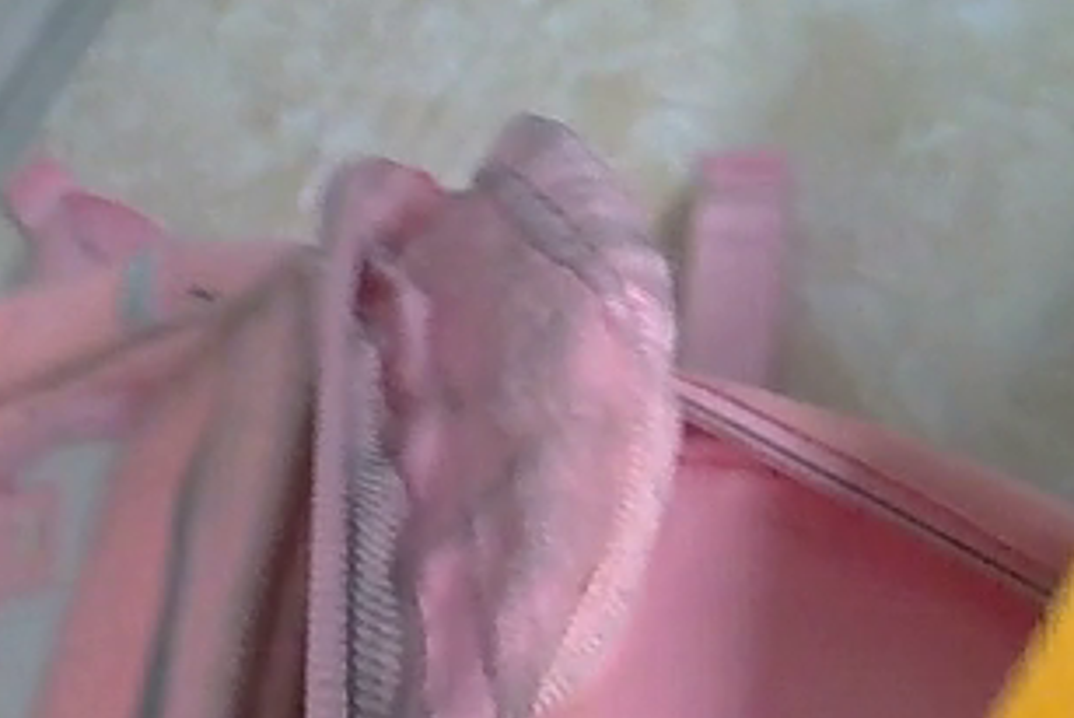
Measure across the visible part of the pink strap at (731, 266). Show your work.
Actual size: about 3.0 cm
Opposite edges: (683, 262), (781, 271)
Size in the image = sqrt((781 - 683)^2 + (271 - 262)^2) = 98 px
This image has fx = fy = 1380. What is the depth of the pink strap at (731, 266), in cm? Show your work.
Depth = focal length * actual size / size in the image = 1380 * 3.0 / 98 = 42.2 cm
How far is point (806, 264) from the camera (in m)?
0.421
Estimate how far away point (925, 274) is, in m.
0.408
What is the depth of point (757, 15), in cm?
46.5
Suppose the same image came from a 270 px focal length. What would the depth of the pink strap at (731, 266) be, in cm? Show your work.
Depth = focal length * actual size / size in the image = 270 * 3.0 / 98 = 8.3 cm
